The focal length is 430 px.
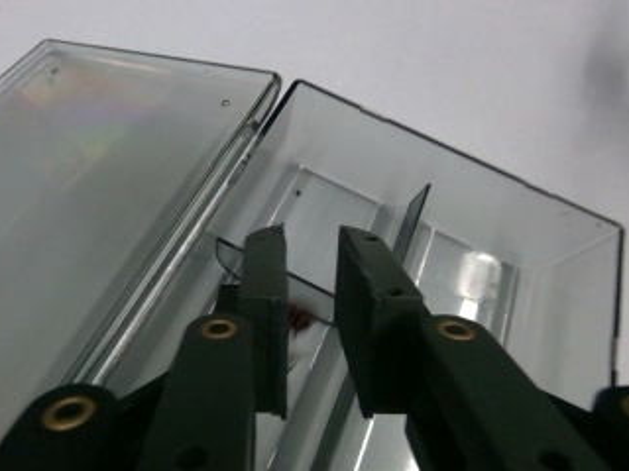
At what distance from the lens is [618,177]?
9.17 inches

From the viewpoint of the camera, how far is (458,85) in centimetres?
24.0

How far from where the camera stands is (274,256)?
9.2 centimetres

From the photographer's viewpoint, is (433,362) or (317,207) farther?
(317,207)

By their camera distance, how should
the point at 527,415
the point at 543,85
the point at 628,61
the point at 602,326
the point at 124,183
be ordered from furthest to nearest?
1. the point at 628,61
2. the point at 543,85
3. the point at 124,183
4. the point at 602,326
5. the point at 527,415

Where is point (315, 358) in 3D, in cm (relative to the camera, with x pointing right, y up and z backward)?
(0.0, -4.3, -15.1)

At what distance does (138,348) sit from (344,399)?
7.2 cm

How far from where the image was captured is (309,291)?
132 millimetres

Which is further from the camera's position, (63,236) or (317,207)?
(317,207)

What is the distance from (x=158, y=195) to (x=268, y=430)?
0.099 m

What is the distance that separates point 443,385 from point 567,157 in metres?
0.211

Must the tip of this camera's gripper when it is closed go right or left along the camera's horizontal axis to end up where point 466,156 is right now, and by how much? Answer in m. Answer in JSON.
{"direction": "right", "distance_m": 0.053}

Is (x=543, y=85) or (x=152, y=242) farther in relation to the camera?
(x=543, y=85)

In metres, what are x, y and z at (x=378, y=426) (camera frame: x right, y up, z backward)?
(0.021, -0.065, -0.147)

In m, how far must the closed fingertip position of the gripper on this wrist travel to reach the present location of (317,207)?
0.072

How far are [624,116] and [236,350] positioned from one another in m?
0.280

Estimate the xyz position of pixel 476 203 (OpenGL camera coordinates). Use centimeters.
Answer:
(6.1, 1.2, -16.7)

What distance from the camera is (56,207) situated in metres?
0.157

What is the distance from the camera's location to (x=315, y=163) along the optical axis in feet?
0.613

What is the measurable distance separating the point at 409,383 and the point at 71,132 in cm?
16.9

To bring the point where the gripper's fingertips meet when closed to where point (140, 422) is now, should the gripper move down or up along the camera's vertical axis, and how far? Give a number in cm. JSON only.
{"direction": "down", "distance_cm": 1.9}

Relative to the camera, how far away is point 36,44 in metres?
0.194

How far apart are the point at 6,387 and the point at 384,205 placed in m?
0.155

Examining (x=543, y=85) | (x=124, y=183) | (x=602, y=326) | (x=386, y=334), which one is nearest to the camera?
(x=386, y=334)

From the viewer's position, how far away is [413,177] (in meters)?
0.169

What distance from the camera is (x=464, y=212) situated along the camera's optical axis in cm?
17.6

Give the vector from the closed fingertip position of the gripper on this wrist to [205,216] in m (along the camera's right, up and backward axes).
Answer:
(-0.030, 0.013, -0.009)
